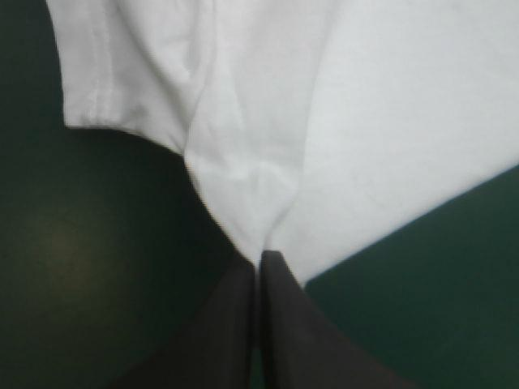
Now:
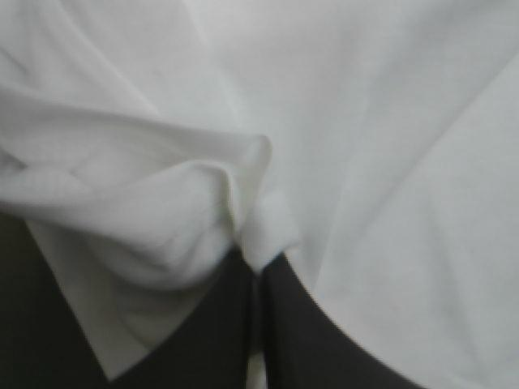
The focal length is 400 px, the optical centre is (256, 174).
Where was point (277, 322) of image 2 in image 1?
on the gripper
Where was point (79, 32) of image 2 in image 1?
out of view
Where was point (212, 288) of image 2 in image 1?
on the gripper
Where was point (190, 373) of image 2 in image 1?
on the gripper
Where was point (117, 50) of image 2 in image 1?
out of view
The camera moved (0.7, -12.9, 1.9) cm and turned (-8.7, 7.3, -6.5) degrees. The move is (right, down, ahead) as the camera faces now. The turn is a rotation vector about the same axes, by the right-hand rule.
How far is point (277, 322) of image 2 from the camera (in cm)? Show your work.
Match in image 1: it moves with the camera, so can't triangulate
Depth by eye ≈ 8.0 cm
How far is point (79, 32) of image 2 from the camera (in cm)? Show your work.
Match in image 1: out of view, so can't triangulate
Depth by eye ≈ 10.8 cm
